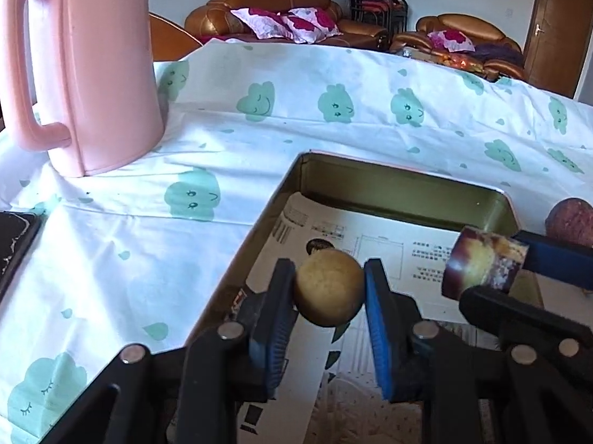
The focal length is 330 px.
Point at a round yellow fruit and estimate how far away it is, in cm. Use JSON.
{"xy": [329, 286], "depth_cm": 10.2}
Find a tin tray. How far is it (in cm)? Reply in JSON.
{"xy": [445, 190], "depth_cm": 21.3}
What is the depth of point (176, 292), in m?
0.163
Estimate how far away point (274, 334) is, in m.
0.079
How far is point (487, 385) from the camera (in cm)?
6.1
